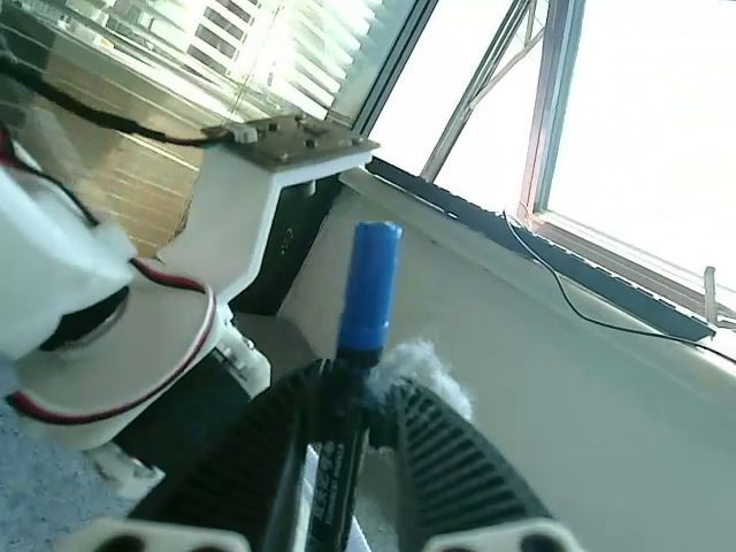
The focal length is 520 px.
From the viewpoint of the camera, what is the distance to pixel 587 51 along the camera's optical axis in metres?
0.929

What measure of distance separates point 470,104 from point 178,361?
33.02 inches

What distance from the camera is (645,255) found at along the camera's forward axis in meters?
0.942

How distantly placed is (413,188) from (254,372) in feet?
1.675

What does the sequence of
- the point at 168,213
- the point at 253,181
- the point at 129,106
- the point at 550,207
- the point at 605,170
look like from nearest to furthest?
1. the point at 253,181
2. the point at 129,106
3. the point at 168,213
4. the point at 605,170
5. the point at 550,207

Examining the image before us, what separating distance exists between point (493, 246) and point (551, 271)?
7.7cm

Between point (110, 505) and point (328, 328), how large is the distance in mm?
417

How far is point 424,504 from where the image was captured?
8.5 centimetres

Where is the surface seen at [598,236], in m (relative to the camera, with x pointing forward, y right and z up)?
(1.013, 0.424, 0.079)

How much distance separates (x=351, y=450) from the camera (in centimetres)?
11.6

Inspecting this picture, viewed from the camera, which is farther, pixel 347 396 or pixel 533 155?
pixel 533 155

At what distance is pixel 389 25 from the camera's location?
29.64 inches

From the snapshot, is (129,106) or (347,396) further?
(129,106)

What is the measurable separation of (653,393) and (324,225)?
0.501 metres

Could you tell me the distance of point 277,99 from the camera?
2.363ft

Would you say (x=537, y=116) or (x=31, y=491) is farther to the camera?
(x=537, y=116)

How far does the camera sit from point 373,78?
0.769 m

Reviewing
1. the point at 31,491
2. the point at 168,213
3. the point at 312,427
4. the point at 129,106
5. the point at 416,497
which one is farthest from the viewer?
the point at 168,213

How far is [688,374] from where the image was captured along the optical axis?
40.8 cm

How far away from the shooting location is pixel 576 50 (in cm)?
94.5

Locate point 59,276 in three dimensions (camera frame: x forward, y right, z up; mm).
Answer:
(109, -67, 0)

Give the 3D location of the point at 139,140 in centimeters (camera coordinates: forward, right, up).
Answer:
(63.8, -29.6, 16.7)

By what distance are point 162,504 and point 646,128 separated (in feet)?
3.197
